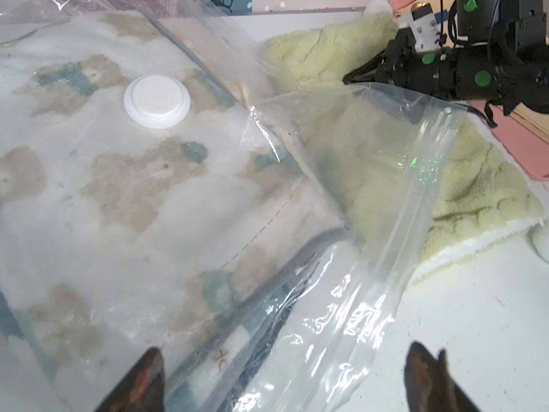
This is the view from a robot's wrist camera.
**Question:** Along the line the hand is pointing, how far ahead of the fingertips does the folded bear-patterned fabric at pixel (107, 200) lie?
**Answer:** Estimated 14.8 centimetres.

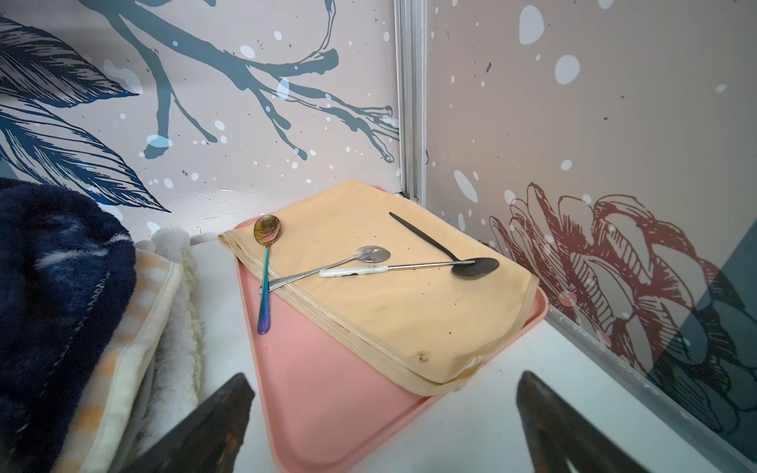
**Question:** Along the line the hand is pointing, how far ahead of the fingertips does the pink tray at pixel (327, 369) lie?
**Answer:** Estimated 9.1 centimetres.

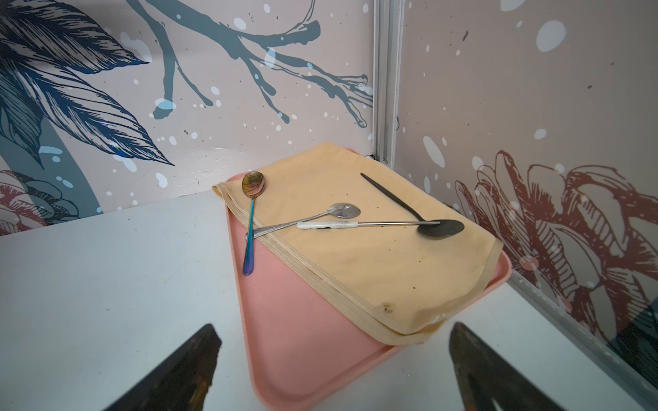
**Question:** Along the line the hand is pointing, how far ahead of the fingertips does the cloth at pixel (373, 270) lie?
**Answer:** Estimated 13.6 centimetres.

